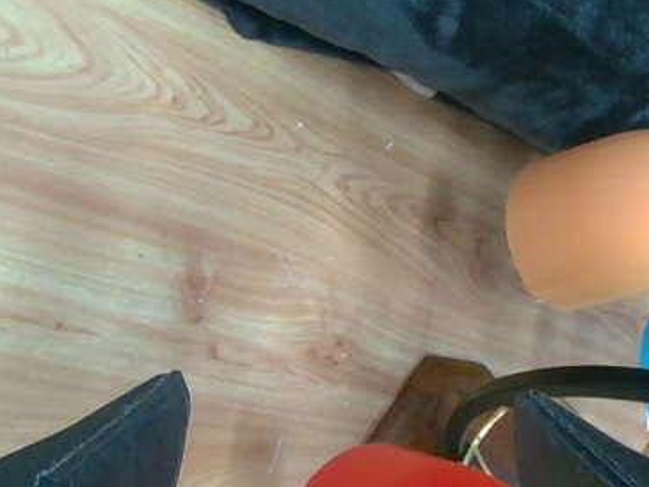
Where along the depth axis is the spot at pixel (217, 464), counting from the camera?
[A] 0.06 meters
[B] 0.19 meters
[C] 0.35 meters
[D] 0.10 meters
C
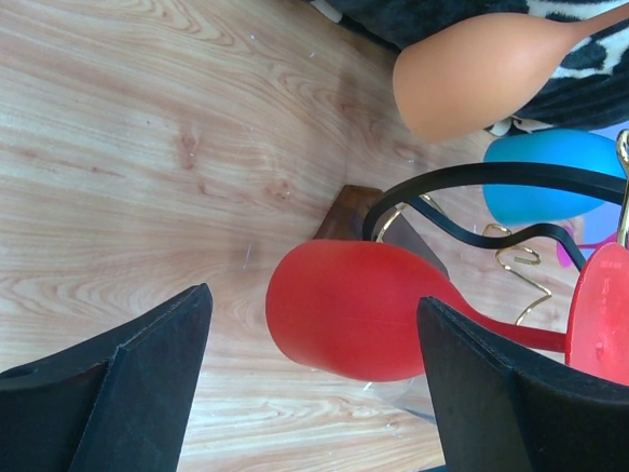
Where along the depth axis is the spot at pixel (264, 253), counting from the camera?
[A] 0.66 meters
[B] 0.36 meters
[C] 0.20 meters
B
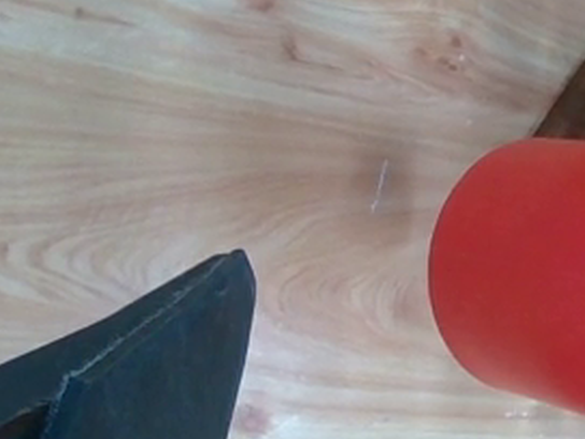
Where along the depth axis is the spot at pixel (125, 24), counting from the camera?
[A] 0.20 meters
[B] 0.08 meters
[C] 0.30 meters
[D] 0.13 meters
C
